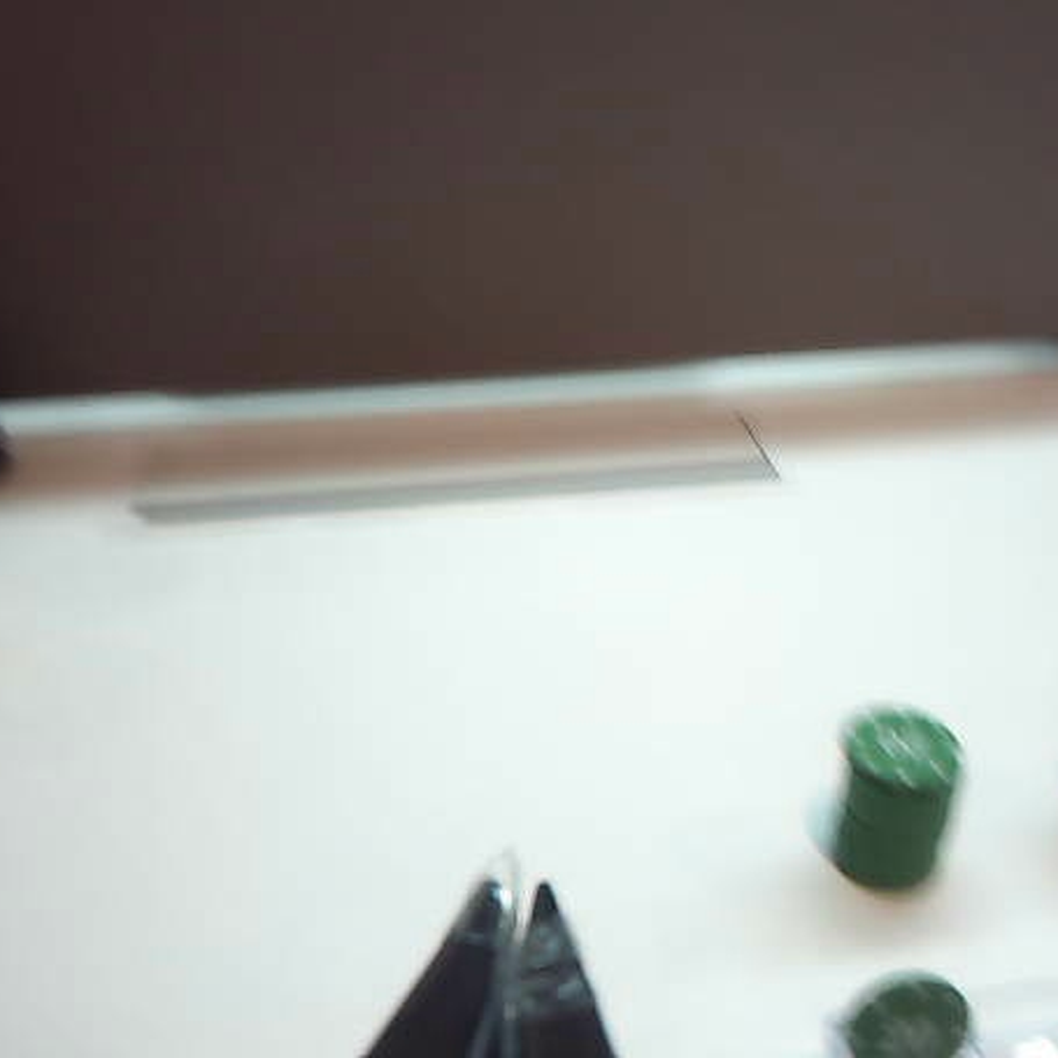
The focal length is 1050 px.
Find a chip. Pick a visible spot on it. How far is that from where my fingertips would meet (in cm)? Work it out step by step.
Where the fingertips would meet: at (511, 925), depth: about 9.5 cm
Chip: at (910, 1014), depth: about 29.5 cm
Ahead = object depth - fingertip depth = 29.5 - 9.5 = 20.0 cm
Right of the fingertips: about 9.1 cm
Down from the fingertips: about 10.5 cm
Distance = sqrt(ahead^2 + right^2 + down^2) = sqrt(20.0^2 + 9.1^2 + 10.5^2) = 24.4 cm
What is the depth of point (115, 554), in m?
0.563
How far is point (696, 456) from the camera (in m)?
0.665
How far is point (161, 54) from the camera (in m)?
0.584
